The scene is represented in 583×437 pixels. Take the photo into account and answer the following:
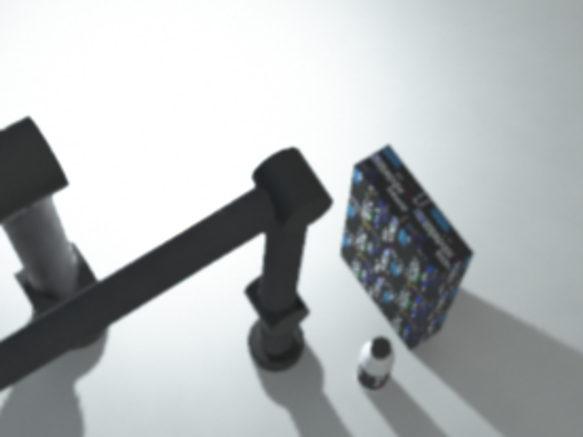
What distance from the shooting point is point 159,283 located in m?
1.157

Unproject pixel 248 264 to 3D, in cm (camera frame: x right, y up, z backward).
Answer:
(-6.6, -7.1, -166.3)

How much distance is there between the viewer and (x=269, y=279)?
1.324 meters

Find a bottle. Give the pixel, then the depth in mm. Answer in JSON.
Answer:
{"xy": [374, 364], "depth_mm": 1477}

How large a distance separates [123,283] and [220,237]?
115mm

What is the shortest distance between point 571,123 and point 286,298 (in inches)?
26.60

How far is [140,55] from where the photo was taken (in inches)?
71.50

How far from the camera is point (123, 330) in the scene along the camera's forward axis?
161.6 cm

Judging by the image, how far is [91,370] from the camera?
1.590 metres

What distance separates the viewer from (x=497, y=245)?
66.30 inches

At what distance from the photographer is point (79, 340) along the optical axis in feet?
3.870

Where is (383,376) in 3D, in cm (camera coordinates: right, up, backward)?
(12.9, -22.2, -151.1)

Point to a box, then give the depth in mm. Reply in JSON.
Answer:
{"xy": [402, 248], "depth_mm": 1396}

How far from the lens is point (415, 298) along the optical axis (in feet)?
4.780
